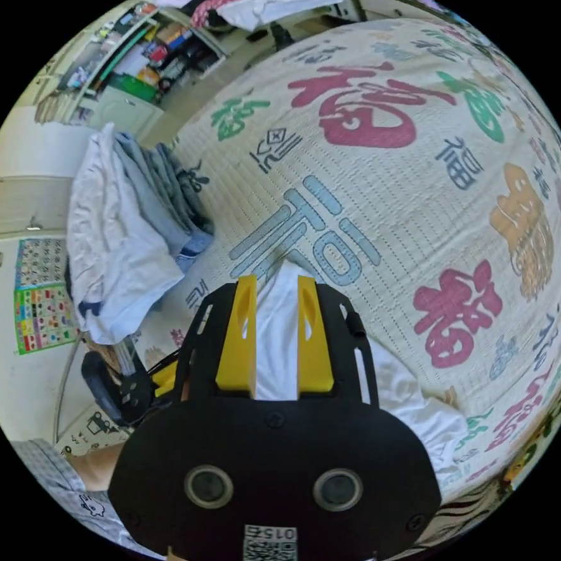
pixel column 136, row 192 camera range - 15 cm.
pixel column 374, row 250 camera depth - 17 cm.
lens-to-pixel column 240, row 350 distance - 7 cm.
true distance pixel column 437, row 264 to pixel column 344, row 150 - 16 cm.
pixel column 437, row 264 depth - 14 cm.
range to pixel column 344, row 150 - 16 cm.
